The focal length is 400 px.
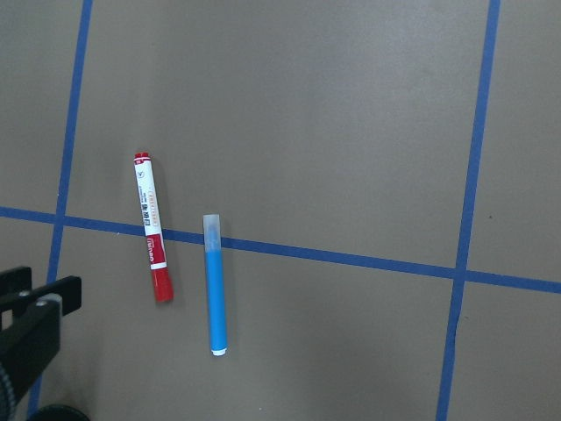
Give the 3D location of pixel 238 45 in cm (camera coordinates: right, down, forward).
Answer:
(-4.1, -16.2, 39.9)

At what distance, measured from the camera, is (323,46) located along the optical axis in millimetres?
392

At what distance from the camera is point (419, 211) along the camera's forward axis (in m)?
0.381

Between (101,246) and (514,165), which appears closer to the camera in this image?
(514,165)

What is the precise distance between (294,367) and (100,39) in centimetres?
37.9

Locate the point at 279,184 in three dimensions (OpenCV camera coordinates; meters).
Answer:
(-0.002, -0.024, 0.392)

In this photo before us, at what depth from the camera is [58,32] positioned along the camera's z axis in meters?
0.414

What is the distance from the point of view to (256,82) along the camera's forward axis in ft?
1.301

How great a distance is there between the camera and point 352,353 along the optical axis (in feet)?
1.255

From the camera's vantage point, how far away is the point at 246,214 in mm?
394

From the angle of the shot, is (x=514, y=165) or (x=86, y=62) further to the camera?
(x=86, y=62)

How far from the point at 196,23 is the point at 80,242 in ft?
0.815

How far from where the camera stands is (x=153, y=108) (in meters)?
0.404

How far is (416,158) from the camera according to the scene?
0.383m

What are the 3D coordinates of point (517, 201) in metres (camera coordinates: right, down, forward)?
(0.220, -0.007, 0.375)

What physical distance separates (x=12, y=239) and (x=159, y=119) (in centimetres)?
19.4

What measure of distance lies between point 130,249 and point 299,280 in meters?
0.170

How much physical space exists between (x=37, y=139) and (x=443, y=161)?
1.327 feet

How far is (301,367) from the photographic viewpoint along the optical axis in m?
0.386

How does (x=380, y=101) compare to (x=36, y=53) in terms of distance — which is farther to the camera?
(x=36, y=53)

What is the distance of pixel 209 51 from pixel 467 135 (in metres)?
0.262
